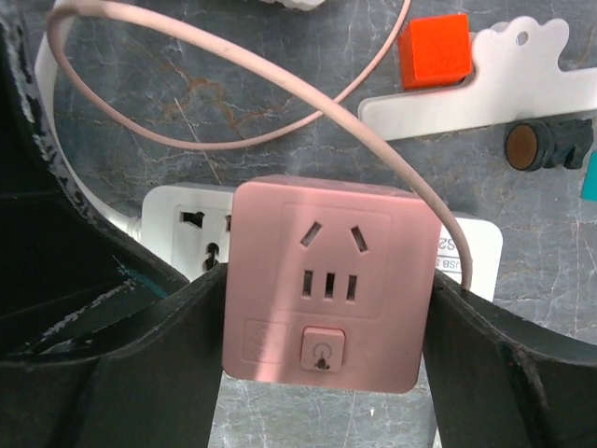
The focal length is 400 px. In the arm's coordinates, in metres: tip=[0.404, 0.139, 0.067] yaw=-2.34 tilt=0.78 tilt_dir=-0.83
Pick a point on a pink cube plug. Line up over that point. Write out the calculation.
Pink cube plug: at (322, 281)
Going straight down, the gripper lands at: (323, 270)
Error right in the picture ≈ -0.002 m
Error up in the picture ≈ 0.005 m, ignoring height (the point only appears below the landing spot because of the viewpoint)
Picture right, in the arm's axes = (cos(yaw), sin(yaw)) = (cos(-2.34), sin(-2.34)) = (-0.696, -0.718)
Picture up, in the arm's axes = (-sin(yaw), cos(yaw)) = (0.718, -0.696)
Move = error right * picture right + error up * picture up = -0.002 * (-0.696, -0.718) + 0.005 * (0.718, -0.696) = (0.005, -0.002) m
New position = tip + move = (0.404, 0.139) + (0.005, -0.002) = (0.409, 0.137) m
Length of the move = sqrt(0.005^2 + (-0.002)^2) = 0.005 m
Lined up to begin with (within 0.02 m)? 0.005 < 0.02, so yes
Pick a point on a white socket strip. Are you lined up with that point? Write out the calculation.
White socket strip: at (182, 219)
Going straight down, the gripper lands at: (323, 270)
Error right in the picture ≈ -0.059 m
Error up in the picture ≈ 0.017 m
Picture right, in the arm's axes = (cos(yaw), sin(yaw)) = (cos(-2.34), sin(-2.34)) = (-0.696, -0.718)
Picture up, in the arm's axes = (-sin(yaw), cos(yaw)) = (0.718, -0.696)
Move = error right * picture right + error up * picture up = -0.059 * (-0.696, -0.718) + 0.017 * (0.718, -0.696) = (0.053, 0.031) m
New position = tip + move = (0.404, 0.139) + (0.053, 0.031) = (0.457, 0.170) m
Length of the move = sqrt(0.053^2 + 0.031^2) = 0.061 m
Lined up (within 0.02 m)? 0.061 >= 0.02, so no
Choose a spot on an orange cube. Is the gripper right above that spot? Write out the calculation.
Orange cube: at (435, 49)
Going straight down, the gripper lands at: (323, 270)
Error right in the picture ≈ 0.049 m
Error up in the picture ≈ 0.089 m
Picture right, in the arm's axes = (cos(yaw), sin(yaw)) = (cos(-2.34), sin(-2.34)) = (-0.696, -0.718)
Picture up, in the arm's axes = (-sin(yaw), cos(yaw)) = (0.718, -0.696)
Move = error right * picture right + error up * picture up = 0.049 * (-0.696, -0.718) + 0.089 * (0.718, -0.696) = (0.030, -0.097) m
New position = tip + move = (0.404, 0.139) + (0.030, -0.097) = (0.434, 0.042) m
Length of the move = sqrt(0.030^2 + (-0.097)^2) = 0.102 m
Lined up (within 0.02 m)? 0.102 >= 0.02, so no
